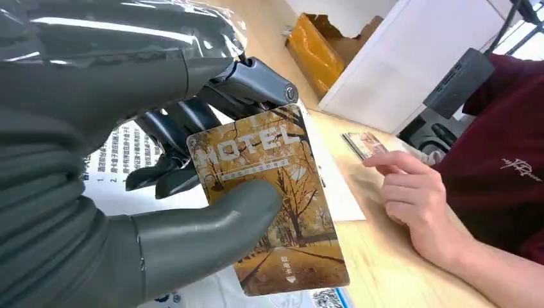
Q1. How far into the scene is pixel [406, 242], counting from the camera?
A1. ~31.2 cm

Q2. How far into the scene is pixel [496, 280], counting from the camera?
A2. ~28.7 cm

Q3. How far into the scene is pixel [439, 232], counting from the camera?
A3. ~27.9 cm

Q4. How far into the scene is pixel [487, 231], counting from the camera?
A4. ~46.4 cm

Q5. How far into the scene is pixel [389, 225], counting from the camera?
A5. ~32.1 cm

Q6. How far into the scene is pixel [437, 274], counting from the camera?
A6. ~30.0 cm

